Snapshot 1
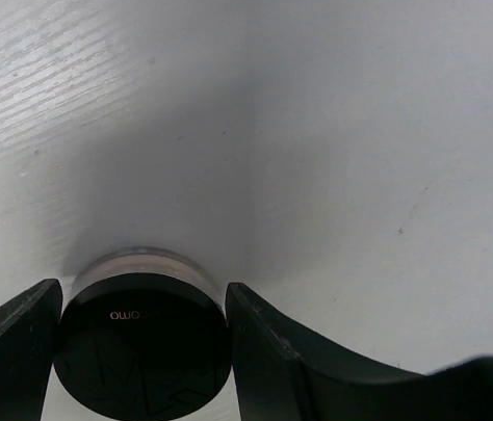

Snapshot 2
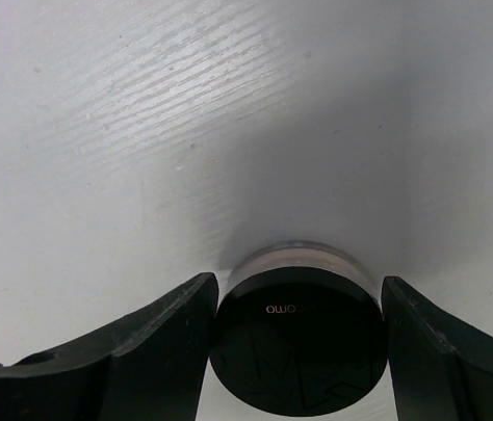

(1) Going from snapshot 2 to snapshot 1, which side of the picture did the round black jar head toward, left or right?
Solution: left
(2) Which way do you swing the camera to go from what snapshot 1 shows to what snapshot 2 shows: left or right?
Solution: left
